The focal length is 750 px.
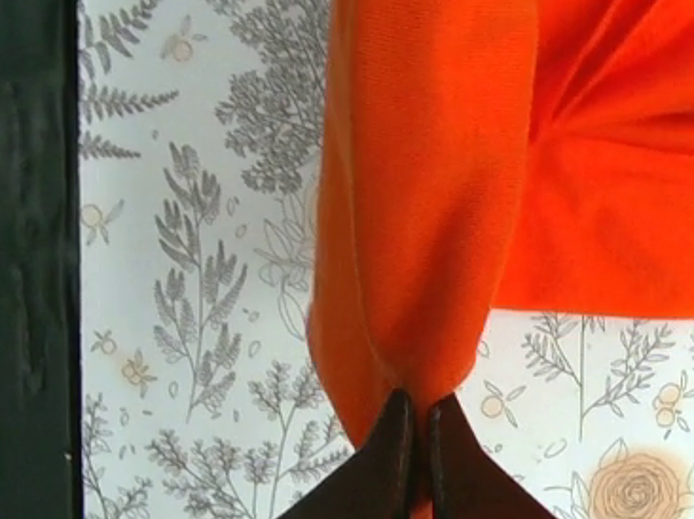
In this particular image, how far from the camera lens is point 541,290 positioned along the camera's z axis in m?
0.29

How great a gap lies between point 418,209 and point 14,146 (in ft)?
0.75

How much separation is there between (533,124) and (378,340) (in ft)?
0.58

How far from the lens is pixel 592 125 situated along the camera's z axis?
0.28m

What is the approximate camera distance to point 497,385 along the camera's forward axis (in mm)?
306

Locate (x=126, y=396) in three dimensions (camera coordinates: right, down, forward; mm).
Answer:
(-89, 56, 311)

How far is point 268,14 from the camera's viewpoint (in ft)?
0.97

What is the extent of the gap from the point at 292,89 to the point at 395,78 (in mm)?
184

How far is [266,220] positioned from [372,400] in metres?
0.16

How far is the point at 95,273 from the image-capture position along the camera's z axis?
0.31 metres

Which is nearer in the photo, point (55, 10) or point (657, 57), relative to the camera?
point (657, 57)

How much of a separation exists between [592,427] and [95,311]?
0.690 ft

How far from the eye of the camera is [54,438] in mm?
313

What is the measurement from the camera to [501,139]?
0.403 feet

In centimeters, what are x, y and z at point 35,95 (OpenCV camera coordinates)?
(-11.8, -6.2, 30.2)

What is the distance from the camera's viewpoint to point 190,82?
30.0 centimetres

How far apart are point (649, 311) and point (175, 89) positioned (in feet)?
0.68

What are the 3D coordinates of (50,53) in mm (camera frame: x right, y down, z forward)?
(-111, -77, 301)

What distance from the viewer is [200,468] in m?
0.31

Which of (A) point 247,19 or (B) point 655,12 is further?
(A) point 247,19
